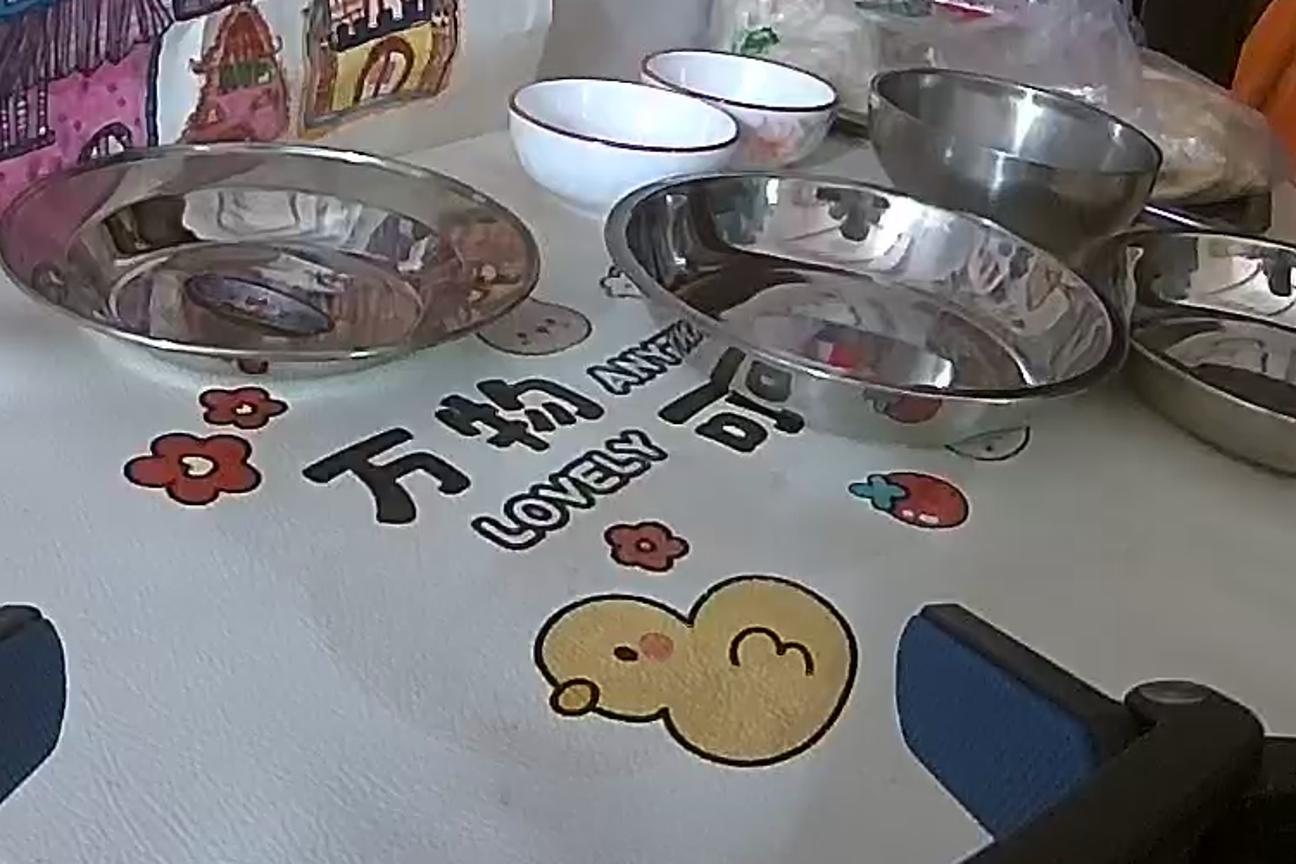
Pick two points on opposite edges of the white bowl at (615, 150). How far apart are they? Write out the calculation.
Real size ≈ 8.2 cm
Opposite edges: (511, 140), (735, 156)
Size in pixels = √((735 − 511)² + (156 − 140)²) = 225 px
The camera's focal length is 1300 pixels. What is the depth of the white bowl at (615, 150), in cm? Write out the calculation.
Depth = focal length × real size ÷ size in pixels = 1300 × 8.2 ÷ 225 = 47.4 cm
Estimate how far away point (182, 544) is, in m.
0.278
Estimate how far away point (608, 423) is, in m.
0.347
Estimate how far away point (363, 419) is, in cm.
33.4
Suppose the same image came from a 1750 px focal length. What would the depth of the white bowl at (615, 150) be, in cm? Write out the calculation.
Depth = focal length × real size ÷ size in pixels = 1750 × 8.2 ÷ 225 = 63.8 cm
